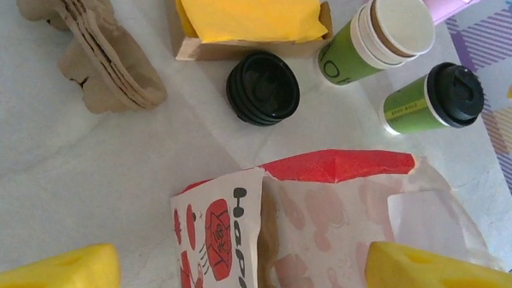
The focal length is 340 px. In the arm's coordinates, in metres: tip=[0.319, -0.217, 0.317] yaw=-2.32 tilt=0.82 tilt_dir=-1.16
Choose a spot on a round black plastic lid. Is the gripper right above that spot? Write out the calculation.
Round black plastic lid: at (455, 92)
Going straight down, the gripper lands at: (130, 239)
Offset right in the image ≈ 0.368 m
Offset up in the image ≈ 0.176 m
Image right, in the arm's axes = (cos(yaw), sin(yaw)) = (cos(-2.32), sin(-2.32)) = (-0.681, -0.732)
Image up, in the arm's axes = (-sin(yaw), cos(yaw)) = (0.732, -0.681)
Move = offset right × image right + offset up × image up = 0.368 × (-0.681, -0.732) + 0.176 × (0.732, -0.681) = (-0.122, -0.389) m
Target = tip + move = (0.319, -0.217) + (-0.122, -0.389) = (0.197, -0.606) m
Length of the move = √((-0.122)² + (-0.389)²) = 0.408 m
Lined up (within 0.02 m)? 0.408 ≥ 0.02, so no
